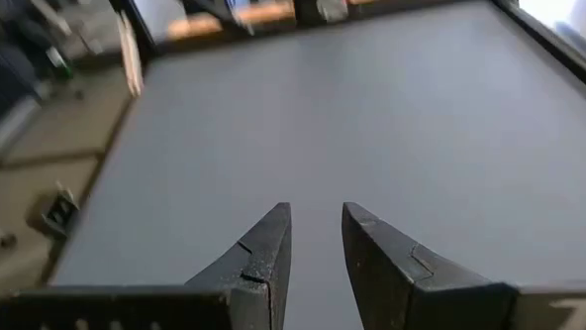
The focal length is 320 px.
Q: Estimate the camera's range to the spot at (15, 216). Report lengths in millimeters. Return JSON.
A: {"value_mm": 466}
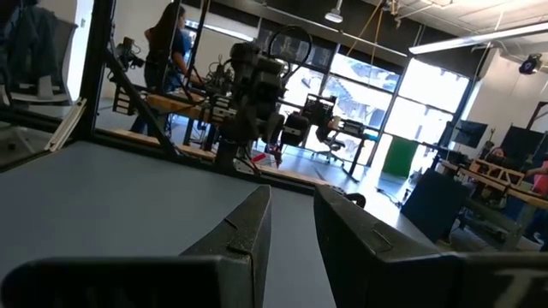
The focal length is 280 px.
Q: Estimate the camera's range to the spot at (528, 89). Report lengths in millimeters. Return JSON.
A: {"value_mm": 4084}
